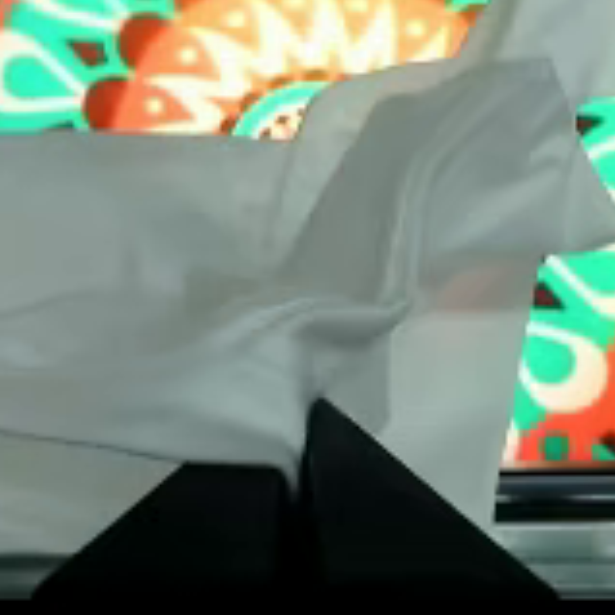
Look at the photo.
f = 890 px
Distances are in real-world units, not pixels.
The direct distance between the spot at [377, 56] and the spot at [272, 87] works out to five centimetres.
The spot at [179, 32] is at a depth of forty-two centimetres.
The camera is separated from the spot at [489, 512] by forty-four centimetres.
The actual distance between the spot at [500, 365] and the spot at [179, 32] is close to twenty-two centimetres.
